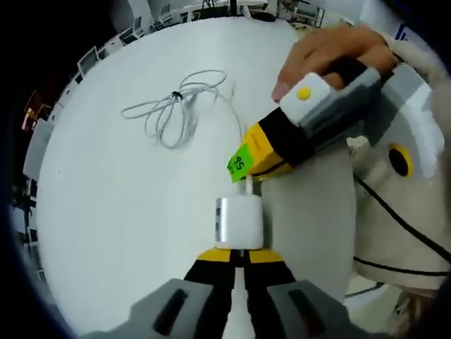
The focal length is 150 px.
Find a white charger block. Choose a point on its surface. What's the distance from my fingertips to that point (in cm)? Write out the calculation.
Where the fingertips would meet: at (233, 231), depth ~ 12.4 cm
White charger block: at (238, 225), depth ~ 9.5 cm
Forward = object depth - fingertip depth = 9.5 - 12.4 = -2.9 cm
Right of the fingertips ~ 0.4 cm
Down from the fingertips ~ -1.6 cm
Distance = sqrt(forward**2 + right**2 + down**2) = sqrt((-2.9)**2 + 0.4**2 + (-1.6)**2) = 3.3 cm
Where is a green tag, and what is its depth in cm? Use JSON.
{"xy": [240, 164], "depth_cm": 11.8}
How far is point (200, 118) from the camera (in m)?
0.171
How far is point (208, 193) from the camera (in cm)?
14.3
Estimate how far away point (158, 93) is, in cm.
19.6
